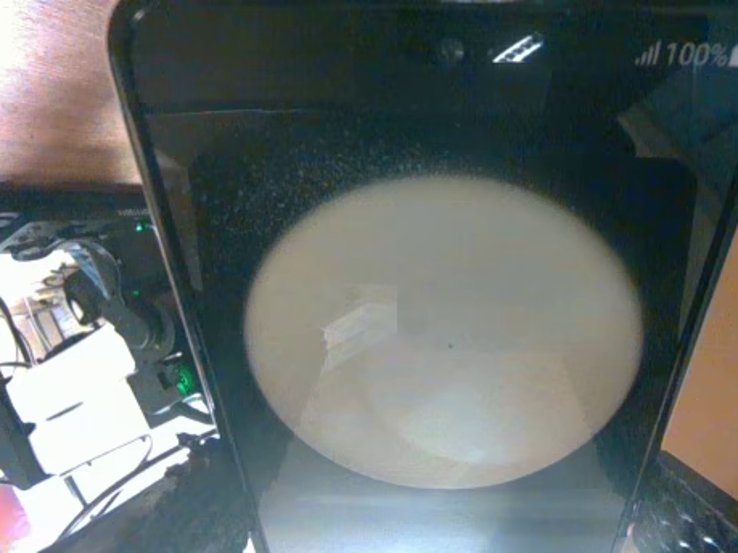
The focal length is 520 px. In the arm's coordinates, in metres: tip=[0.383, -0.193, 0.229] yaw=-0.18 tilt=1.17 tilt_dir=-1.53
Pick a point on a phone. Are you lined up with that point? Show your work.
Phone: at (446, 174)
Where the gripper would land, going straight down: (444, 475)
Offset right in the picture ≈ 0.021 m
Offset up in the picture ≈ 0.033 m
Picture right, in the arm's axes = (cos(yaw), sin(yaw)) = (cos(-0.18), sin(-0.18)) = (0.984, -0.179)
Picture up, in the arm's axes = (-sin(yaw), cos(yaw)) = (0.179, 0.984)
Move = offset right × picture right + offset up × picture up = 0.021 × (0.984, -0.179) + 0.033 × (0.179, 0.984) = (0.027, 0.029) m
Target = tip + move = (0.383, -0.193) + (0.027, 0.029) = (0.410, -0.164) m
Distance to move = √(0.027² + 0.029²) = 0.040 m
Lined up (within 0.02 m)? 0.040 ≥ 0.02, so no
